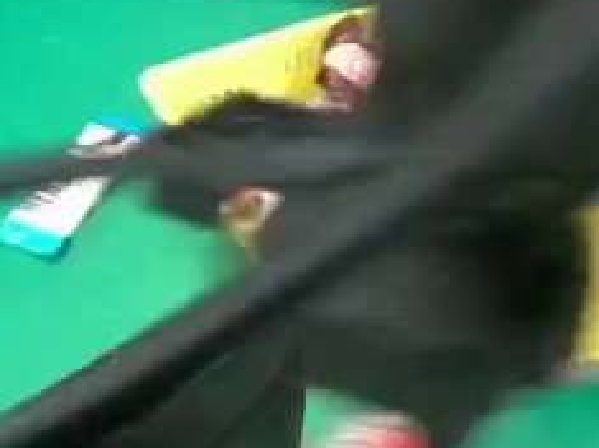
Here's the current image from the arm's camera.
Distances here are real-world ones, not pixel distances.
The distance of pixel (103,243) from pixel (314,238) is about 32 cm.
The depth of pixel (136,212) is 41 cm.
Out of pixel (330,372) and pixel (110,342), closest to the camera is pixel (330,372).
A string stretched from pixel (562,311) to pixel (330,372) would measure 5 cm.
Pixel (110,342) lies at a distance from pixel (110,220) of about 7 cm.
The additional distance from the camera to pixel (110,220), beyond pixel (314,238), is 32 cm.
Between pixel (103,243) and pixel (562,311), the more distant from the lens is pixel (103,243).
